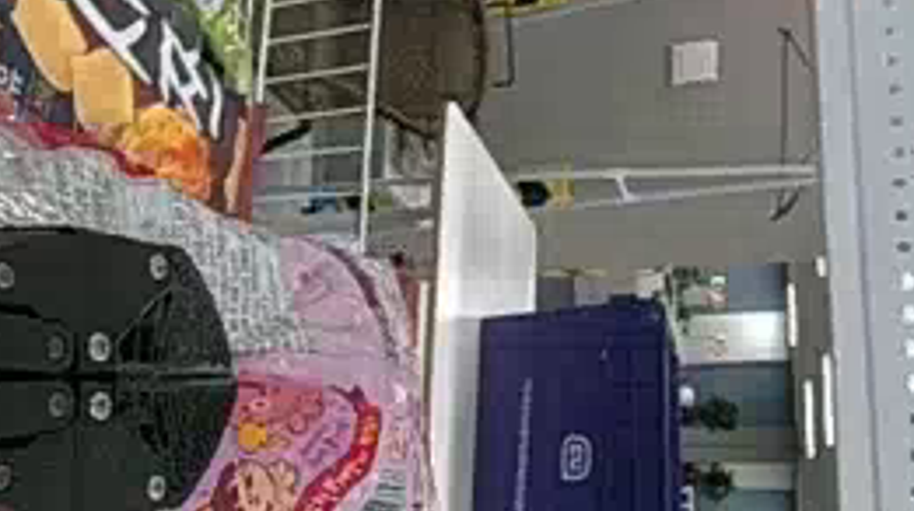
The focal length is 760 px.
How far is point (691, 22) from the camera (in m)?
2.19
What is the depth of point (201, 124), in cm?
38.1
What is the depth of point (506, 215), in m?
1.54
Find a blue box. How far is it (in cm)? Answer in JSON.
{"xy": [576, 502], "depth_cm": 122.1}
